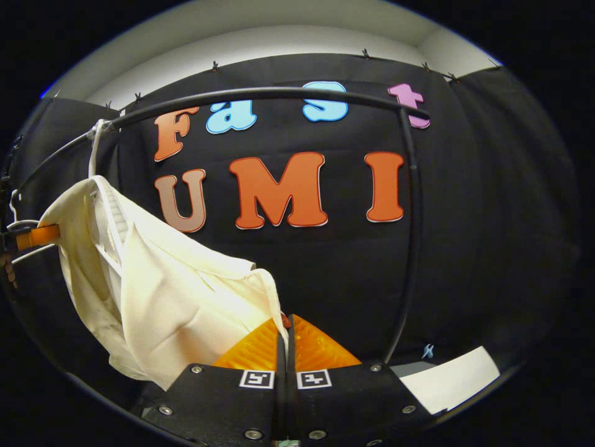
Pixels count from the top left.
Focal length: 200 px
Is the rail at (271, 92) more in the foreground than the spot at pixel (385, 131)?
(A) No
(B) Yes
B
